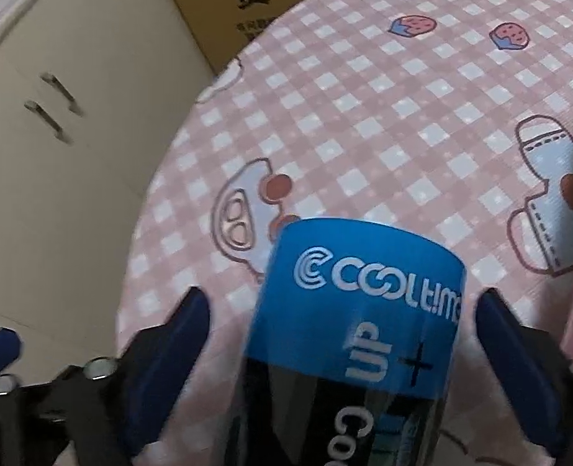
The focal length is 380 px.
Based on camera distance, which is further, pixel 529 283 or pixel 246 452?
pixel 529 283

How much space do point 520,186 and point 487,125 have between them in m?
0.04

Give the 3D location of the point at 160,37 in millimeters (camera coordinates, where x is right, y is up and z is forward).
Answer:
(-349, 498, 878)

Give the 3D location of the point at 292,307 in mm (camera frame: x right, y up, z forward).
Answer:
(1, -19, 97)

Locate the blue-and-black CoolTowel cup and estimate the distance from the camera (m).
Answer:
(340, 383), 0.085 m

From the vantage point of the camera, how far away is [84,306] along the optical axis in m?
0.71

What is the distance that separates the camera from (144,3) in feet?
2.60

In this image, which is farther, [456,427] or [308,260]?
[456,427]

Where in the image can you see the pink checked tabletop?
[402, 110]

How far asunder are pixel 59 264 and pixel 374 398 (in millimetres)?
731

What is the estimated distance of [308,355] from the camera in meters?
0.09

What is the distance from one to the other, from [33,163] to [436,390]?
2.352ft

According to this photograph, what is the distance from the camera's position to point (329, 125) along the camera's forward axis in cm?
20.2

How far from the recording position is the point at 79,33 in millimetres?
629

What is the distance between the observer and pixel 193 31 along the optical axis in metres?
0.98

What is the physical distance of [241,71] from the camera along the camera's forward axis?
0.810ft

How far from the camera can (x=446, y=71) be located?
19.3cm

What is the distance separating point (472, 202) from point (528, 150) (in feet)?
0.14

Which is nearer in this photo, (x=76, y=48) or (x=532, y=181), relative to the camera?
(x=532, y=181)
